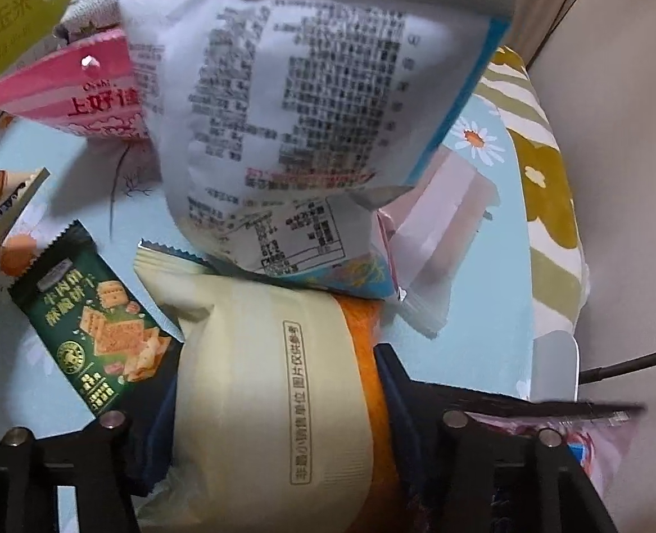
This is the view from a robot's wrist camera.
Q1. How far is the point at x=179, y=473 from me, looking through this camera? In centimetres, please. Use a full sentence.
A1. From where the picture was taken, the point at x=179, y=473 is about 7.0 centimetres away.

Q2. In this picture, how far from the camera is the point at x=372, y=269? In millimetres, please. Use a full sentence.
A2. The point at x=372, y=269 has a depth from the camera of 117 millimetres.

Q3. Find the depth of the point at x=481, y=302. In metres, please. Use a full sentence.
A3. The range from the camera to the point at x=481, y=302 is 0.177 metres.

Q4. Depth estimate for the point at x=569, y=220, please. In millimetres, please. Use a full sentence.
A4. The point at x=569, y=220 appears at a camera distance of 510 millimetres.

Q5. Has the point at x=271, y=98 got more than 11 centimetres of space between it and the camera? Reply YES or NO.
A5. NO

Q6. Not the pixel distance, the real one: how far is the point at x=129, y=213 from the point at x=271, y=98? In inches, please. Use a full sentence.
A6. From the point at x=129, y=213 to the point at x=271, y=98 it is 5.2 inches.

